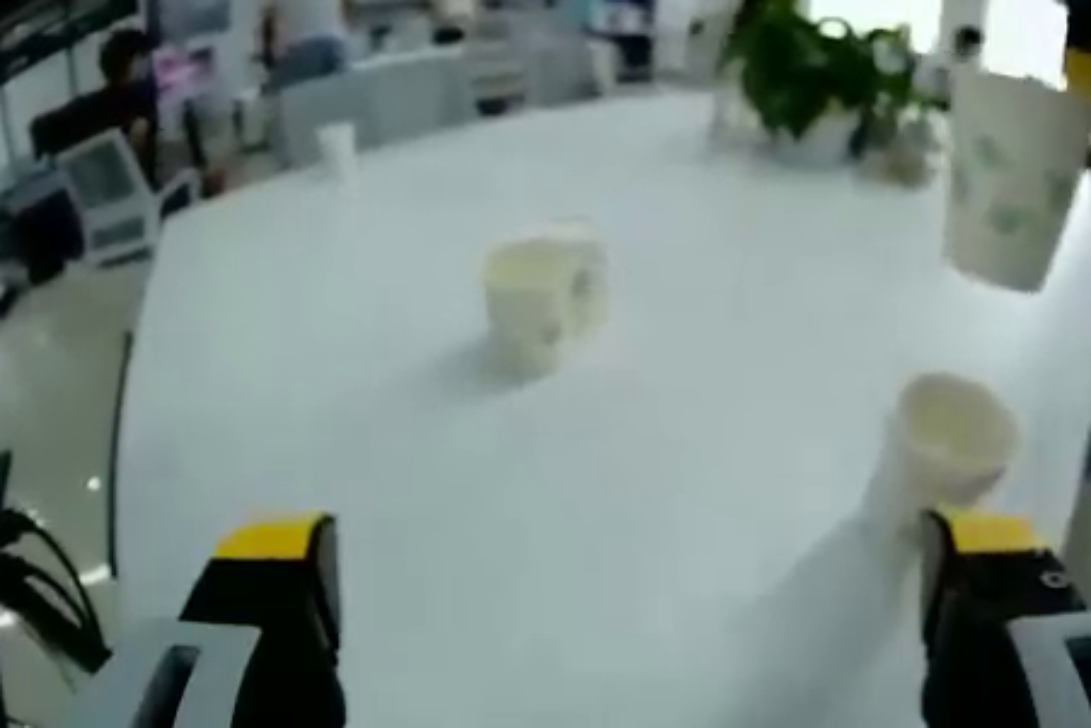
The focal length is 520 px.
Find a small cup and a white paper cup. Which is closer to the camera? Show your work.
Small cup: pixel (337, 148), depth ~ 78.5 cm
White paper cup: pixel (540, 303), depth ~ 35.7 cm
Depths: 35.7 < 78.5
Closer: white paper cup
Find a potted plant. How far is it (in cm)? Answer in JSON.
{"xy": [818, 68], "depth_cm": 70.7}
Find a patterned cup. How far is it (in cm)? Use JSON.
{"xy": [1017, 180], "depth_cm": 14.9}
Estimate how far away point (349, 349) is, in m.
0.41
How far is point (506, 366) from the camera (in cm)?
39.2
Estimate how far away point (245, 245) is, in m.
0.58
